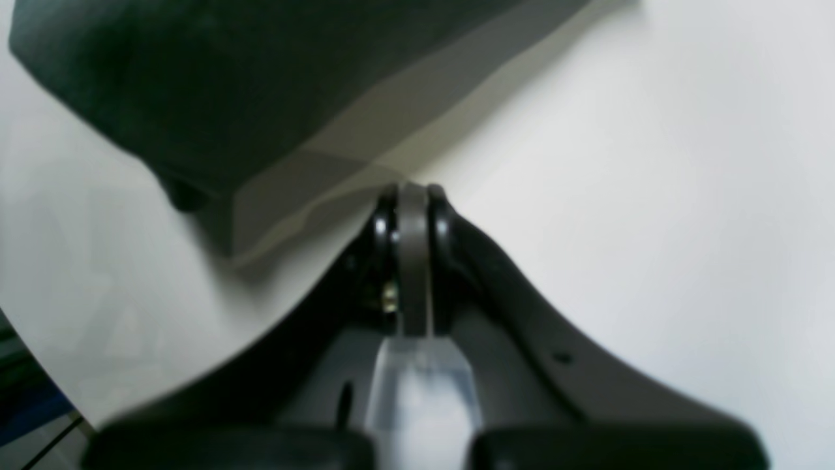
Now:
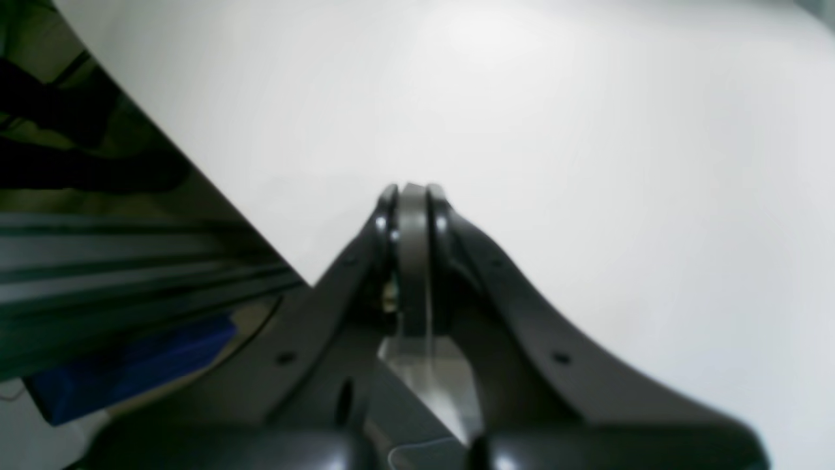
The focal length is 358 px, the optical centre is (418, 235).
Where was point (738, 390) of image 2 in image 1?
out of view
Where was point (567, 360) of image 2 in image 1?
on the gripper
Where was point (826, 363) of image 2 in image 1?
out of view
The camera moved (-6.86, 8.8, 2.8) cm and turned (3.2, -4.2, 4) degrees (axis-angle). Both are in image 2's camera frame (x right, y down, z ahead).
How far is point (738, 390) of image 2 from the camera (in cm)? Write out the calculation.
In image 1: out of view, so can't triangulate
Estimated depth ≈ 11.4 cm
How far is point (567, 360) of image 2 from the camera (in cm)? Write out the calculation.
In image 1: it moves with the camera, so can't triangulate
Estimated depth ≈ 5.6 cm
